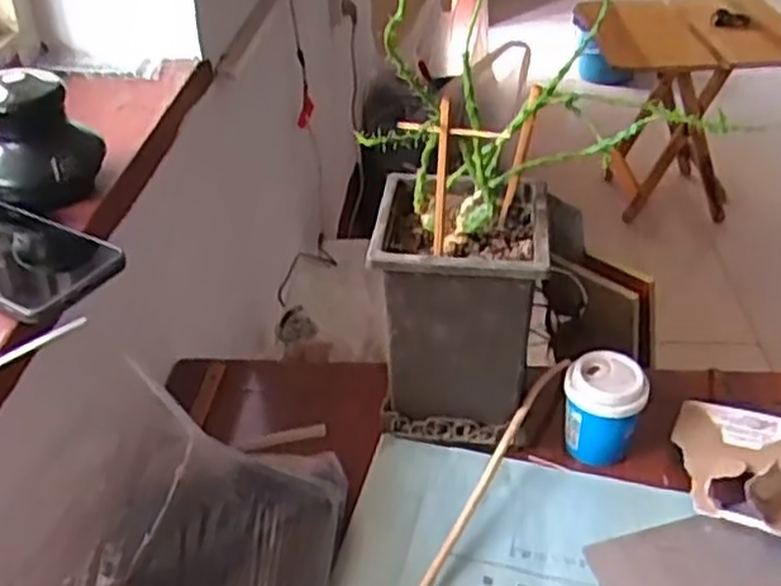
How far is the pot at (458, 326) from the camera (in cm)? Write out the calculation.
Edges: (413, 174), (413, 438)
Physical size ≈ 20.8 cm
Apparent size = 438 − 174 = 264 px
Focal length ≈ 810 px
Depth = focal length × physical size ÷ apparent size = 810 × 20.8 ÷ 264 = 63.8 cm
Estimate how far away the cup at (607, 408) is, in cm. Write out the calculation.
Edges: (605, 349), (605, 467)
Physical size ≈ 9.2 cm
Apparent size = 467 − 349 = 118 px
Depth = focal length × physical size ÷ apparent size = 810 × 9.2 ÷ 118 = 63.2 cm
